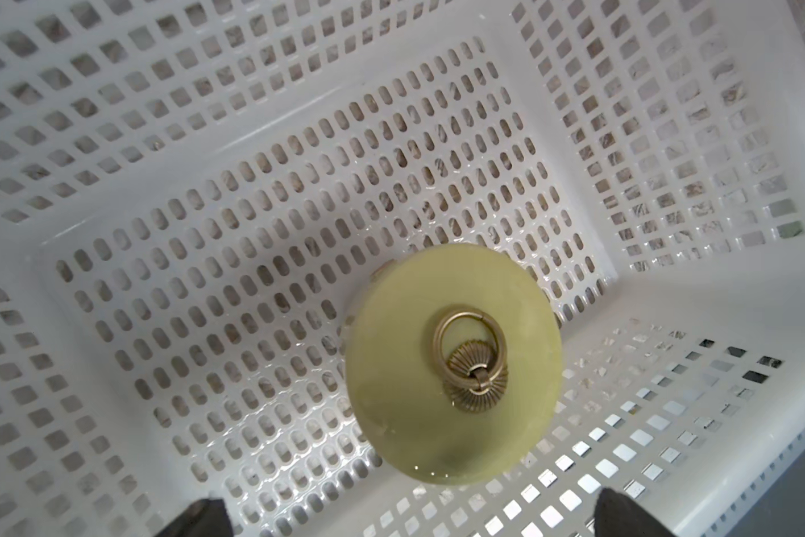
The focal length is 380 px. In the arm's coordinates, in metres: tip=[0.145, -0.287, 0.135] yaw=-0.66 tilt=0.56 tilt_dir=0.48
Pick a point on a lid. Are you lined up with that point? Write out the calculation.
Lid: at (451, 418)
Spot straight below the gripper: (389, 467)
Offset right in the picture: about 0.019 m
Offset up in the picture: about 0.015 m
Picture right, in the arm's axes = (cos(yaw), sin(yaw)) = (cos(-0.66), sin(-0.66)) = (0.790, -0.613)
Picture up, in the arm's axes = (-sin(yaw), cos(yaw)) = (0.613, 0.790)
Move = offset right * picture right + offset up * picture up = 0.019 * (0.790, -0.613) + 0.015 * (0.613, 0.790) = (0.024, 0.000) m
New position = tip + move = (0.145, -0.287) + (0.024, 0.000) = (0.169, -0.287) m
Distance to move = sqrt(0.024^2 + 0.000^2) = 0.024 m
Lined up (within 0.02 m)? 0.024 >= 0.02, so no
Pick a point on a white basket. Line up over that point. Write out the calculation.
White basket: at (174, 132)
Spot straight below the gripper: (389, 467)
Offset right in the picture: about -0.084 m
Offset up in the picture: about 0.121 m
Picture right, in the arm's axes = (cos(yaw), sin(yaw)) = (cos(-0.66), sin(-0.66)) = (0.790, -0.613)
Picture up, in the arm's axes = (-sin(yaw), cos(yaw)) = (0.613, 0.790)
Move = offset right * picture right + offset up * picture up = -0.084 * (0.790, -0.613) + 0.121 * (0.613, 0.790) = (0.008, 0.147) m
New position = tip + move = (0.145, -0.287) + (0.008, 0.147) = (0.153, -0.140) m
Distance to move = sqrt(0.008^2 + 0.147^2) = 0.147 m
Lined up before the move (within 0.02 m)? 0.147 >= 0.02, so no
